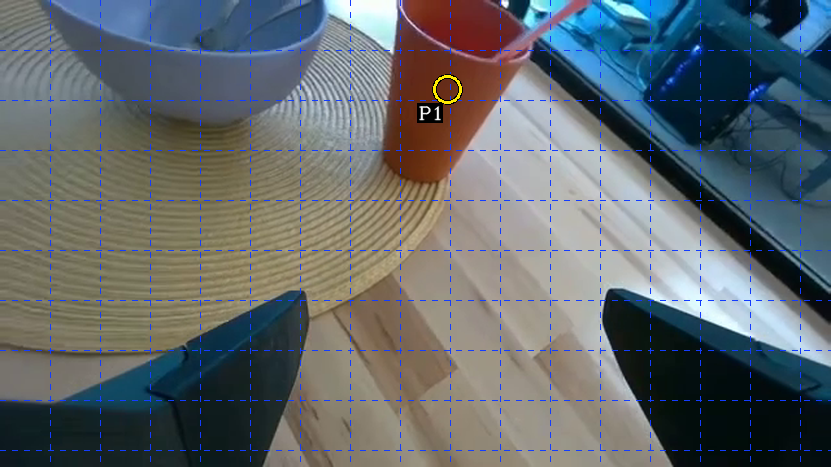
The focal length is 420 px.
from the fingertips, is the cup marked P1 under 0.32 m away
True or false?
True.

